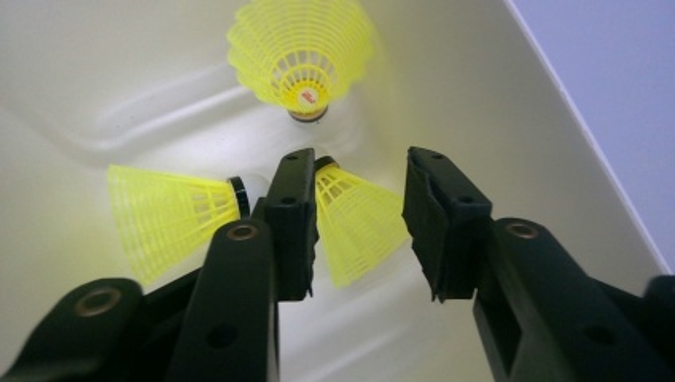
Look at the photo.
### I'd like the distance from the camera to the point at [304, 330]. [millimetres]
207 mm from the camera.

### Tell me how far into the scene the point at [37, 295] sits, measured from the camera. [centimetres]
About 19.4 cm from the camera.

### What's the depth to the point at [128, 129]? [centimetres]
Estimated at 22.1 cm.

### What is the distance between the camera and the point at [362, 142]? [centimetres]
It's roughly 23.6 cm from the lens.

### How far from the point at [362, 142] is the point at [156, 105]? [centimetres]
My estimate is 13.8 cm.

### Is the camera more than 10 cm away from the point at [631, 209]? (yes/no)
Yes

